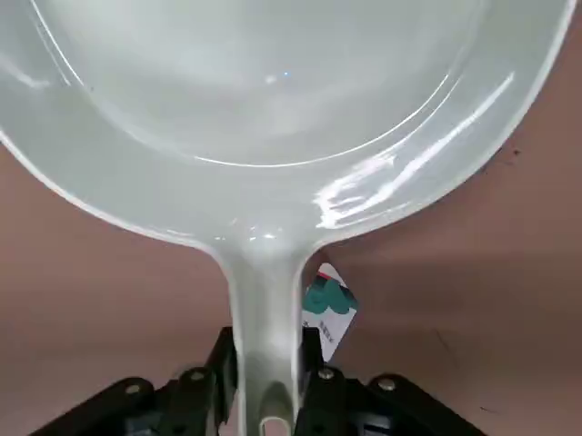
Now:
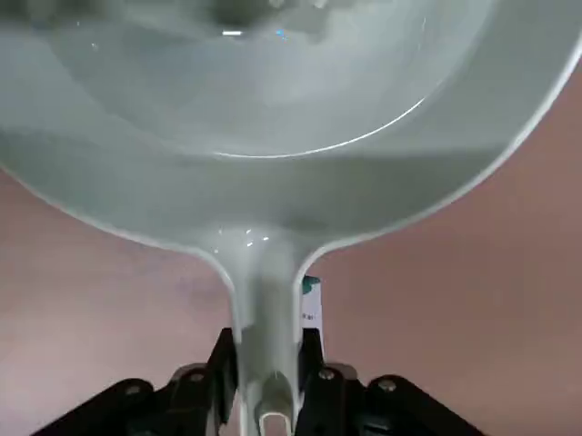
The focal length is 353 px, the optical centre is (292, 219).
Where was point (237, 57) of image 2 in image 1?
out of view
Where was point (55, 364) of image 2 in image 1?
out of view
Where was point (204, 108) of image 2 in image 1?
out of view
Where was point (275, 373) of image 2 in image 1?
moved
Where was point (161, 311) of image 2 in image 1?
out of view
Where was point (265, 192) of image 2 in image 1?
out of view
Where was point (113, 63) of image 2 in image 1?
out of view
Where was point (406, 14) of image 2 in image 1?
out of view
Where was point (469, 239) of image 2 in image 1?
out of view
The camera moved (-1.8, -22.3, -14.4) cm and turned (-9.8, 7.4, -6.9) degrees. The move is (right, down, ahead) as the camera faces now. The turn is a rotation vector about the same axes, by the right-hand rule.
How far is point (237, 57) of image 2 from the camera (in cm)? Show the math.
In image 1: out of view, so can't triangulate
Estimated depth ≈ 16.6 cm
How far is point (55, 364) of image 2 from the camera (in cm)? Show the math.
In image 1: out of view, so can't triangulate
Estimated depth ≈ 28.3 cm
